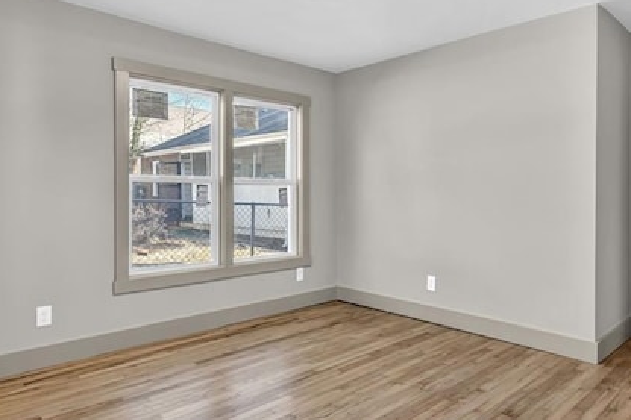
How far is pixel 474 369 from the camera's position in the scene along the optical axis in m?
3.06

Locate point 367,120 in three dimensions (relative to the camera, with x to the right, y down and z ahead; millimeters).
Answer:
(547, -929, 4766)

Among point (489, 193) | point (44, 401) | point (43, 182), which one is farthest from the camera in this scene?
point (489, 193)

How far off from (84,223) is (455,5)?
3.04m

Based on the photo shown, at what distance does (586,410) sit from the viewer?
2461mm

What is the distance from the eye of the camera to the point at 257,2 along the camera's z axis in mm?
3203

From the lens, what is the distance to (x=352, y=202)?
195 inches

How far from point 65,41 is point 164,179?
1.19 metres

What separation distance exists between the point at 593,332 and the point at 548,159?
1.27 meters

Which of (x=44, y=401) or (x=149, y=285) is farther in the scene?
(x=149, y=285)

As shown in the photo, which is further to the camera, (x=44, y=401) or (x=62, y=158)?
(x=62, y=158)

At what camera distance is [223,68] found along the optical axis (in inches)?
162

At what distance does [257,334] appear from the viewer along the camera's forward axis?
388 cm

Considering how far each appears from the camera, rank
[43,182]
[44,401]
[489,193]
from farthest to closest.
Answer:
[489,193] → [43,182] → [44,401]

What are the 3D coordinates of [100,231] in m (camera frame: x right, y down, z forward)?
(-1.55, 0.15, 3.43)

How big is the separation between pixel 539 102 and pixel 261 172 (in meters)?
2.58

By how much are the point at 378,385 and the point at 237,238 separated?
2156mm

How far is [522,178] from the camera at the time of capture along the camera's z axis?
356 centimetres

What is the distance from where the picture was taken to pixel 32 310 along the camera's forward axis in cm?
314

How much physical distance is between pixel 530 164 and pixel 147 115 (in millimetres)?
3059

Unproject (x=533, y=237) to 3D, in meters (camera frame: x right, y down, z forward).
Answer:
(1.68, 0.21, 3.50)

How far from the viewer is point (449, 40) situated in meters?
3.94
